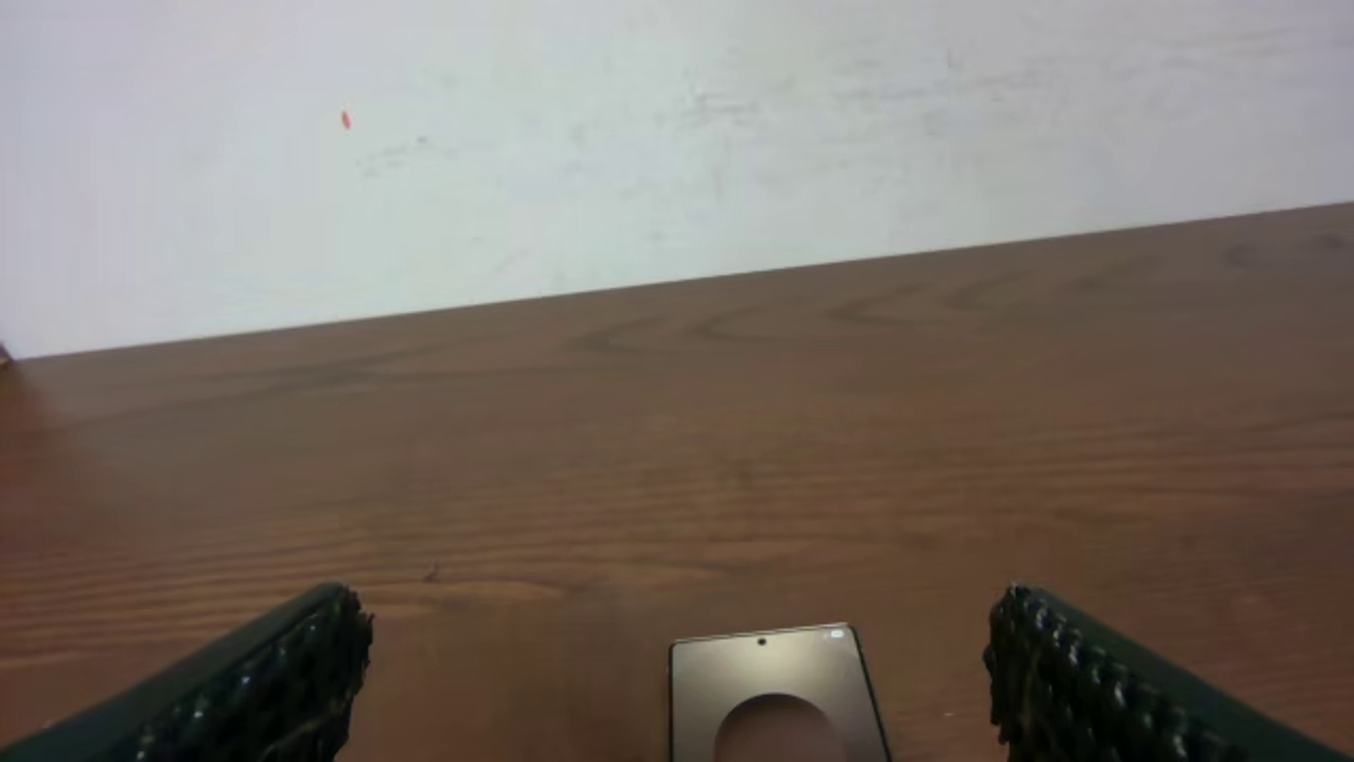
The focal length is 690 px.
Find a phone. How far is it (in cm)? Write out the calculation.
Location: (769, 688)
Edges: (669, 693), (872, 693)
Apparent span = 872 - 669 = 203 px
Real span ≈ 7.5 cm
Distance = focal length · real span / apparent span = 690 · 7.5 / 203 = 25.5 cm
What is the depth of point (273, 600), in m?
0.33
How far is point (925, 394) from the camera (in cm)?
42.2
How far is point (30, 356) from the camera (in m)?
0.58
